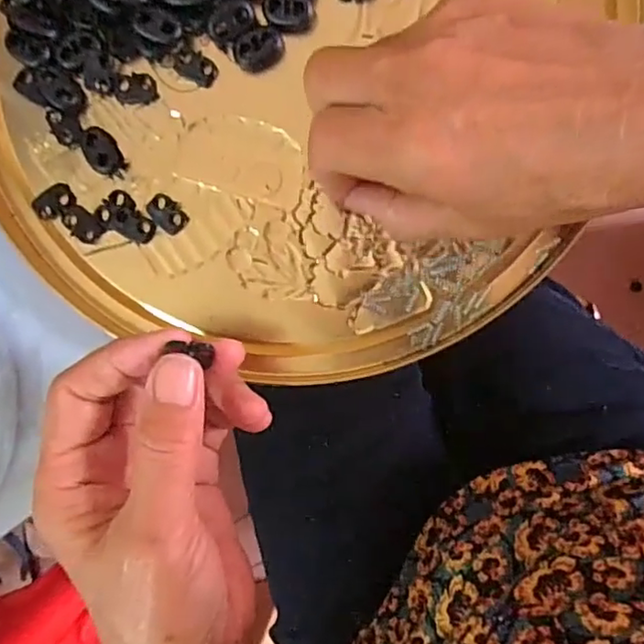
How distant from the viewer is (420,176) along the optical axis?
0.637 ft

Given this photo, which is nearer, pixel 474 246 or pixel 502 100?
pixel 502 100

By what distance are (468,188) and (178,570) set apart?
0.519 ft

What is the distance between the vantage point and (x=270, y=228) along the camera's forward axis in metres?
0.27

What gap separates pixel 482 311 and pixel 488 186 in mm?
83

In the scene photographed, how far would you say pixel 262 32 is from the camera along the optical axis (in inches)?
10.51

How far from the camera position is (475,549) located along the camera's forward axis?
1.020 feet

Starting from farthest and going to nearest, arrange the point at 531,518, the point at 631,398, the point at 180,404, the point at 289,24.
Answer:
the point at 631,398 > the point at 531,518 > the point at 289,24 > the point at 180,404

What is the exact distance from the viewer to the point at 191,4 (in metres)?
0.27

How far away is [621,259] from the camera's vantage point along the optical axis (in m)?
0.95

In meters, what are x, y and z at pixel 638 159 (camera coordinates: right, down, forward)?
(0.096, -0.049, 0.181)

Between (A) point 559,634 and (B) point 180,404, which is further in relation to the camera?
(A) point 559,634

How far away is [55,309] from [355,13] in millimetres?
199

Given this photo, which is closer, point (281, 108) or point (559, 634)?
point (559, 634)

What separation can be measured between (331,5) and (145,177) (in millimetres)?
112

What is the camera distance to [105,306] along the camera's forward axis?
27.8cm

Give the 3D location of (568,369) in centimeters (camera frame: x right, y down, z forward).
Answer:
(16.2, 3.1, 38.8)

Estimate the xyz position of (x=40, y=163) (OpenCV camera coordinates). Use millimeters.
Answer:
(-129, -73, 283)

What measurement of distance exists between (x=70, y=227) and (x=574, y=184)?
0.711 ft

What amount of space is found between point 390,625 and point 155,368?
0.739ft

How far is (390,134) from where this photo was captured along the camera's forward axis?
0.637 feet

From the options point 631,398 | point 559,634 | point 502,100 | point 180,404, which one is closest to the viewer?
point 502,100

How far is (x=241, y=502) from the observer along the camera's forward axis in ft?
1.32
